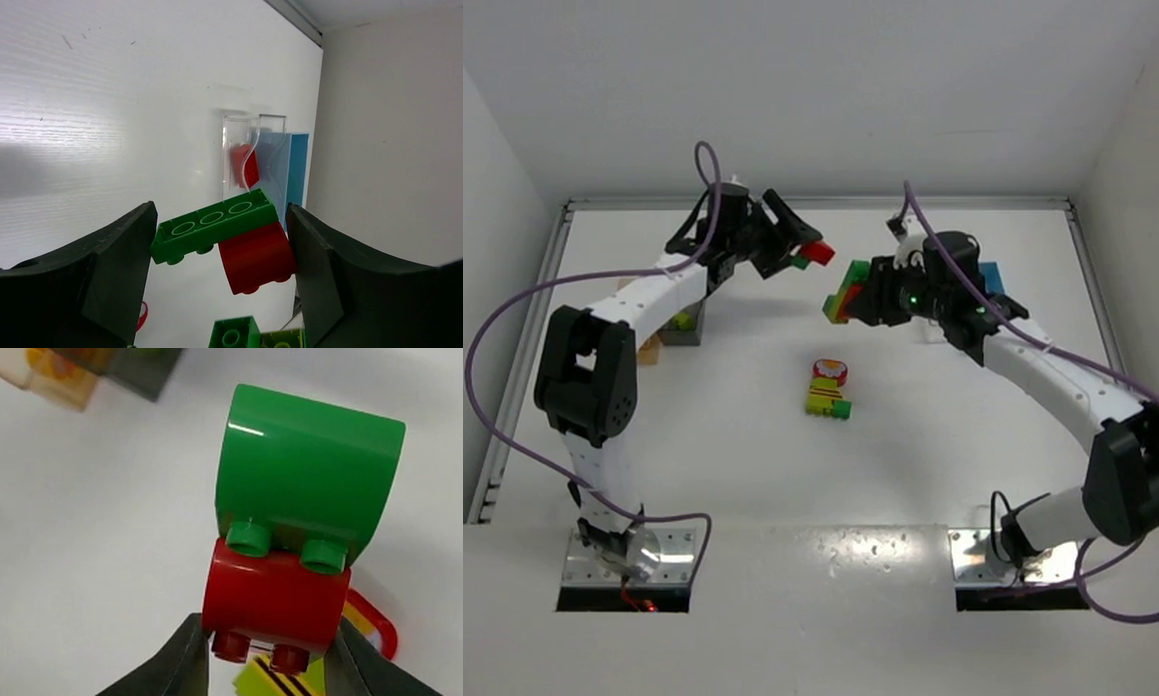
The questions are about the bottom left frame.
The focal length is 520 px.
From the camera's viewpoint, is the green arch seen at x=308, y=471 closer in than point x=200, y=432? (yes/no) Yes
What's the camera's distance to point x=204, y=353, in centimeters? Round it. It's 44 centimeters away.
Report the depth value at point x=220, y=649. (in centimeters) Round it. 13 centimeters, roughly.
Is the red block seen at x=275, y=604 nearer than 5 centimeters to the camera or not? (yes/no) No
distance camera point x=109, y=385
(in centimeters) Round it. Depth: 50 centimeters.
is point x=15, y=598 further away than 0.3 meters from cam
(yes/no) Yes
